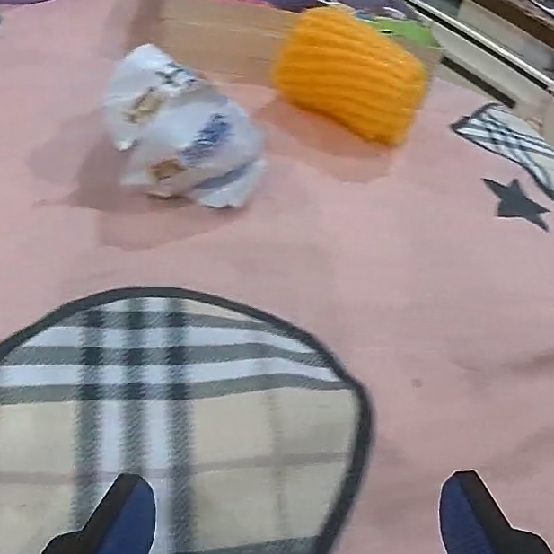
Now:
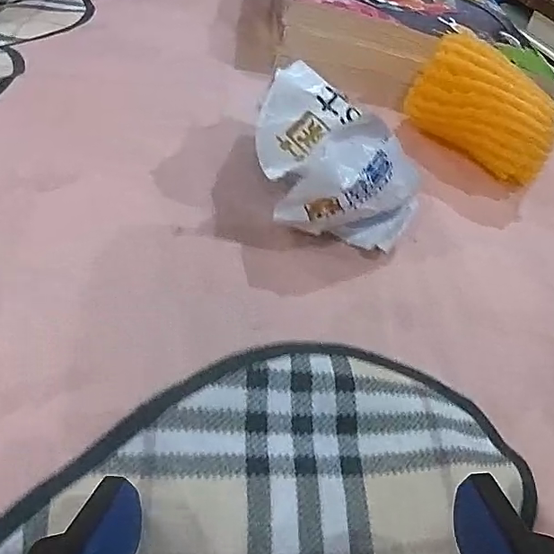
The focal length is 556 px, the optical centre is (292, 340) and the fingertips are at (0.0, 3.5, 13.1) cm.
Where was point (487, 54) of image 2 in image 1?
[348, 23]
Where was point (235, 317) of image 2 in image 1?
[81, 270]
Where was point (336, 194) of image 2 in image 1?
[174, 155]
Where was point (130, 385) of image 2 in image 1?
out of view
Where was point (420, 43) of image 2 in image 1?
[287, 21]
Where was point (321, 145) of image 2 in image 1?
[160, 114]
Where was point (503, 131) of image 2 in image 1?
[365, 93]
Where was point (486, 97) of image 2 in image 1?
[345, 63]
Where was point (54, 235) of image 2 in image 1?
out of view
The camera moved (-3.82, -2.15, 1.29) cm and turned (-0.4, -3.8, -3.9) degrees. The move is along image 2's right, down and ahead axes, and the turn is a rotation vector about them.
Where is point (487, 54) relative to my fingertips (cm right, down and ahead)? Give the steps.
In image 1: (348, 23)
Lens distortion: too large to triangulate
Depth by eye: about 22.6 cm
Right of the camera: about 9.2 cm
Down from the camera: about -13.5 cm
From the fingertips = (right, down, depth) - fingertips = (9.2, -13.5, 22.6) - (0.0, 3.5, 13.1) = (9.2, -17.0, 9.5) cm
Between the fingers? no
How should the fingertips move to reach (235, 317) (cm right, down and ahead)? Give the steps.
In image 1: (81, 270)
Lens distortion: too large to triangulate
Depth by eye: about 16.3 cm
Right of the camera = (x - centre x) * depth / focal length = (235 - 292) * 16.3 / 556 = -1.7 cm
Down from the camera = (y - centre y) * depth / focal length = (317 - 340) * 16.3 / 556 = -0.7 cm
From the fingertips = (right, down, depth) - fingertips = (-1.7, -0.7, 16.3) - (0.0, 3.5, 13.1) = (-1.7, -4.2, 3.2) cm
Between the fingers? no
